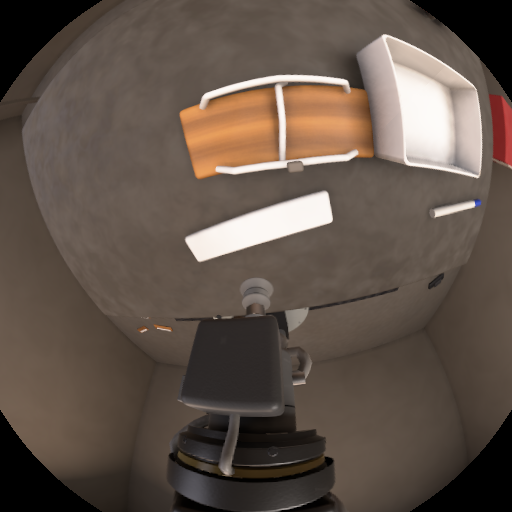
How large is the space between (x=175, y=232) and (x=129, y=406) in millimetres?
2343

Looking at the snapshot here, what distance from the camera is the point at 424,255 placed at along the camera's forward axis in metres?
0.252

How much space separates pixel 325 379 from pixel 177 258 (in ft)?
6.349

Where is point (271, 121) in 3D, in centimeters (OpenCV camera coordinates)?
(1.6, -14.0, 15.0)

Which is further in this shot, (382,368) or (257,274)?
(382,368)

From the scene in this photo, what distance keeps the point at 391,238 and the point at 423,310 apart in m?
1.912

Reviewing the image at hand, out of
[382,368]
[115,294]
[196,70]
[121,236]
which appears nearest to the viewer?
[196,70]

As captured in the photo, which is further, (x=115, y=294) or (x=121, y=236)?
(x=115, y=294)

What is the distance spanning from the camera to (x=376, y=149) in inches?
6.06

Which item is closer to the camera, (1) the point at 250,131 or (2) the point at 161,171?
(1) the point at 250,131

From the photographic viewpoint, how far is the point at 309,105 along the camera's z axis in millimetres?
137

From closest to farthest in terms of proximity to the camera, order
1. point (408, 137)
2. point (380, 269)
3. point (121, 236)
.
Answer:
point (408, 137) → point (121, 236) → point (380, 269)

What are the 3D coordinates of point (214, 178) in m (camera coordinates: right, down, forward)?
(-0.050, -0.093, 0.198)

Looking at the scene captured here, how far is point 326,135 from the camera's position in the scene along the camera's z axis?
15.5 cm

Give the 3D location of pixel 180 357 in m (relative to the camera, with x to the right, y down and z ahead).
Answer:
(-0.854, 1.148, 1.688)

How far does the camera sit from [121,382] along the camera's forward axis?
3.978ft

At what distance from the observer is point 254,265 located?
27.0 centimetres

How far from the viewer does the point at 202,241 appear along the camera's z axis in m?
0.236

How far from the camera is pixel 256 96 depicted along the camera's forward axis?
134 mm

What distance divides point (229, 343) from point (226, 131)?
192mm

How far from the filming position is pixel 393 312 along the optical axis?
3.913ft

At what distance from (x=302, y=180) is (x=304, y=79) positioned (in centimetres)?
11.9

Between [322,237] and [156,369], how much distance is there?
8.578 feet
